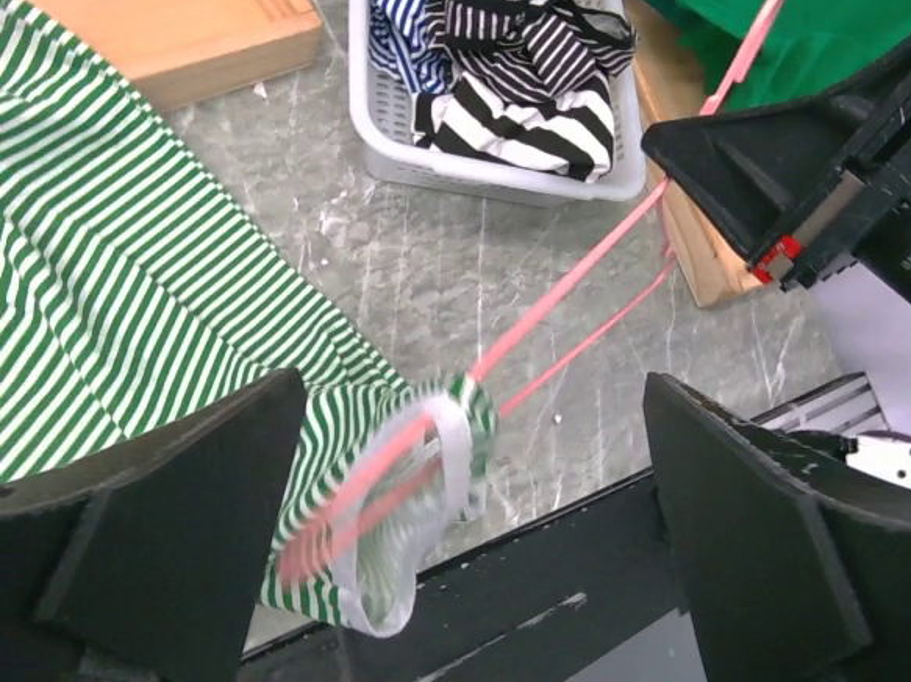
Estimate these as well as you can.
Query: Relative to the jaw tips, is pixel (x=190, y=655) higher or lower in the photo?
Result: Pixel (x=190, y=655) is lower in the photo.
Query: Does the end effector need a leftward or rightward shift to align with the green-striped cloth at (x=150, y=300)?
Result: The green-striped cloth at (x=150, y=300)? left.
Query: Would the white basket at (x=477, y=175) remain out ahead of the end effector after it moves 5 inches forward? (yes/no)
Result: yes
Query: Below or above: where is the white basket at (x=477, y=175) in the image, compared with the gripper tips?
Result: In the image, the white basket at (x=477, y=175) is above the gripper tips.
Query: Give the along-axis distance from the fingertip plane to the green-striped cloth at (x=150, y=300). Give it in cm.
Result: I'd say 18.2 centimeters.
